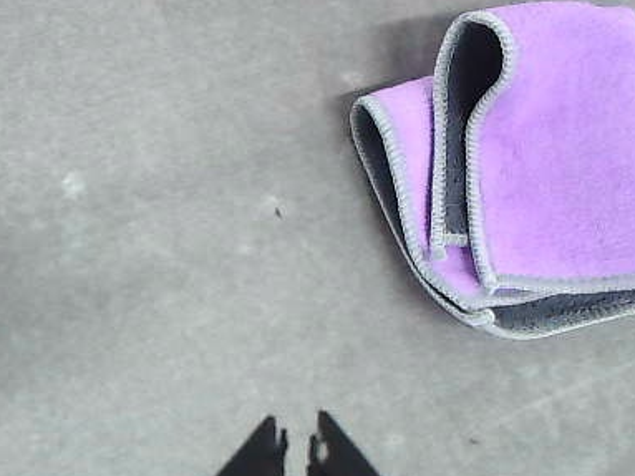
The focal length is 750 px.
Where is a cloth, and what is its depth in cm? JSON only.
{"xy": [526, 170], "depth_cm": 32.5}
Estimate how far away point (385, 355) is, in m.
0.31
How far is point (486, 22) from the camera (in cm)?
28.9
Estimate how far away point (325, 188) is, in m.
0.32
